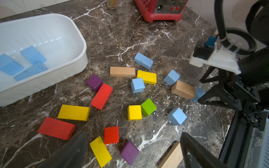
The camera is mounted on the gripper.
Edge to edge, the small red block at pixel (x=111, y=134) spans 3.0 cm.
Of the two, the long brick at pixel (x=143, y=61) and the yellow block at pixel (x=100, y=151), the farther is the long brick.
